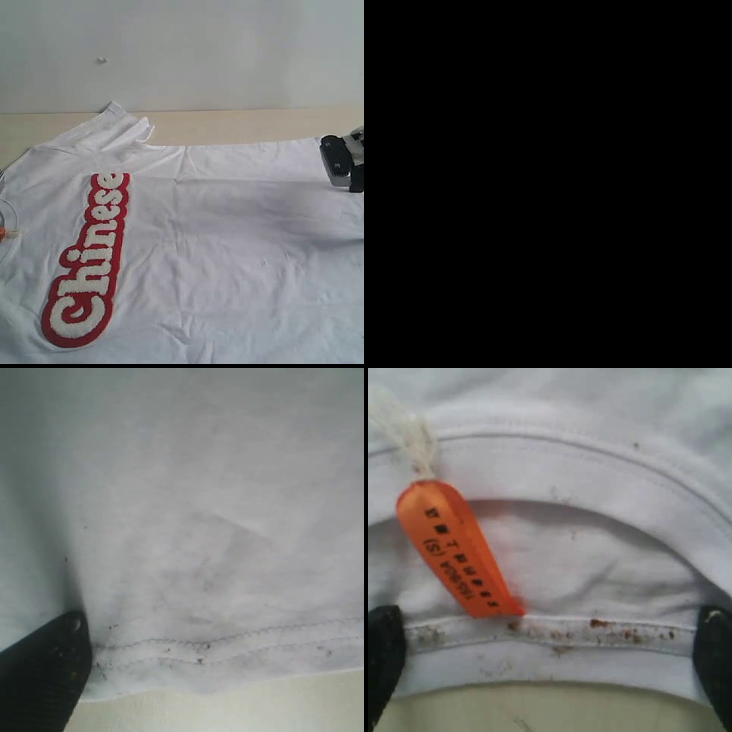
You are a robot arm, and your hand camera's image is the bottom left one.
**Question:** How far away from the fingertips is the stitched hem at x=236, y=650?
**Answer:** 0.4 cm

